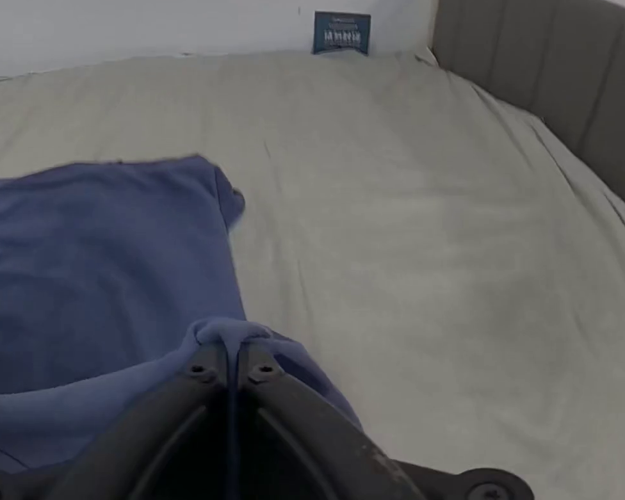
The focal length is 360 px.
Is the point at (101, 123) or is the point at (450, 290) the farther one from the camera? Return JSON.

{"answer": "point at (101, 123)"}

I need to know which is nearer the camera, the point at (141, 0) or the point at (20, 145). Return JSON.

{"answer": "point at (20, 145)"}

How far off is the point at (101, 123) from the point at (20, 145)? [centimetres] Return JSON.

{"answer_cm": 14.4}

What distance separates the point at (308, 33) from the camera? [centimetres] Return JSON.

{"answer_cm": 93.7}

Camera-to-point at (316, 128) range? [centimetres] Return JSON.

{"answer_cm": 54.2}

